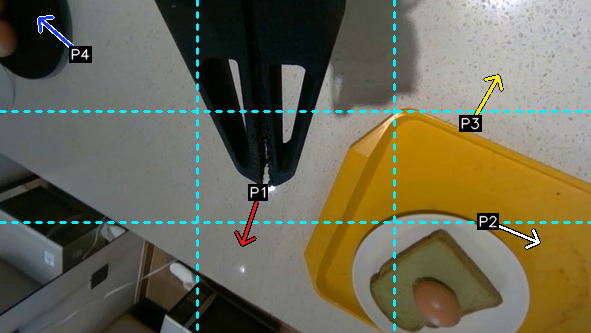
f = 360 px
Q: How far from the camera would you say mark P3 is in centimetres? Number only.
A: 35.4
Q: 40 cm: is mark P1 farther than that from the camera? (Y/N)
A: Y
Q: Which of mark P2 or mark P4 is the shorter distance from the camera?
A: mark P2
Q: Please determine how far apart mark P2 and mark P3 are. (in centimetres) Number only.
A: 19.0
